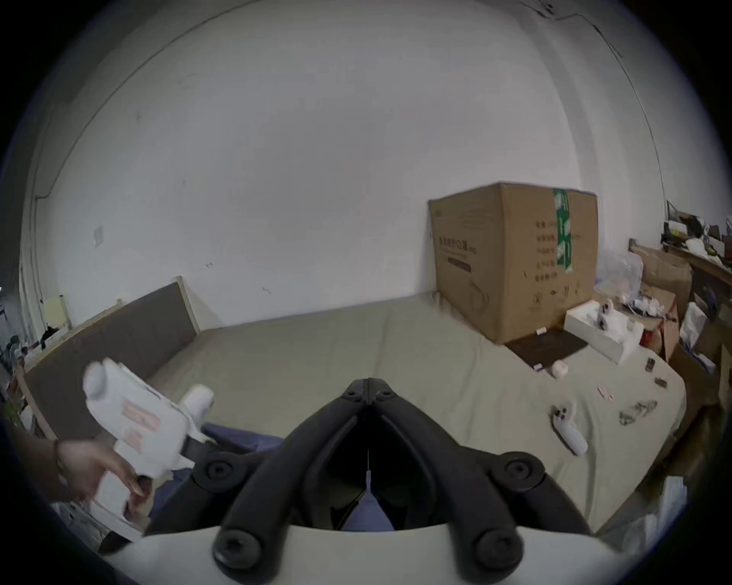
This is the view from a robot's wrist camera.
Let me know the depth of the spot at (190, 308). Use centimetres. 109.1 cm
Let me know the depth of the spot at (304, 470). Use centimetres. 4.7 cm
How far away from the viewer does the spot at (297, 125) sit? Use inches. 33.9 in
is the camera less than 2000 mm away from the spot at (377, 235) Yes
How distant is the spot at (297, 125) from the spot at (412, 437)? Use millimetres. 1267 mm
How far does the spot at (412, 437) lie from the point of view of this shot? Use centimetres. 6.2 cm
